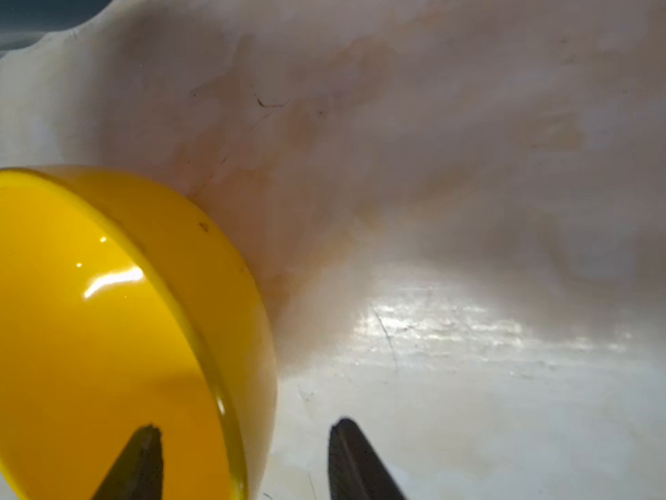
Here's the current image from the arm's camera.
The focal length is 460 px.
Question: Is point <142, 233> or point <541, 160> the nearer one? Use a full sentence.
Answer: Looking at point <142, 233> and point <541, 160>, what sits nearer the lens is point <142, 233>.

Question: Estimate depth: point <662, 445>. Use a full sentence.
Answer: Looking through the camera, point <662, 445> is about 5.1 inches away.

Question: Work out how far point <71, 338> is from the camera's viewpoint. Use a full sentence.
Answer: From the lens, point <71, 338> is about 6.1 inches away.

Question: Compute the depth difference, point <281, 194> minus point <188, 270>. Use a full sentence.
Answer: How much farther point <281, 194> is than point <188, 270> from the camera: 1.6 inches.

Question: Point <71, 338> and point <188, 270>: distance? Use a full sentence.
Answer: The real-world distance between point <71, 338> and point <188, 270> is approximately 3.5 inches.

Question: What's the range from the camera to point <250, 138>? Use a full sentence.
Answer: Seen from the camera, point <250, 138> lies at a depth of 5.3 inches.

